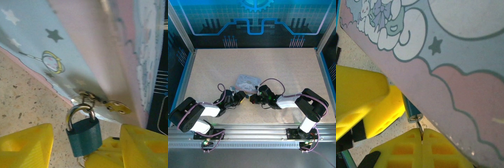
Does the extended centerline of the gripper come within 2.9 cm of the padlock seen at (85, 135)? yes
Looking at this photo, what's the depth of the padlock seen at (85, 135)? about 10.6 cm
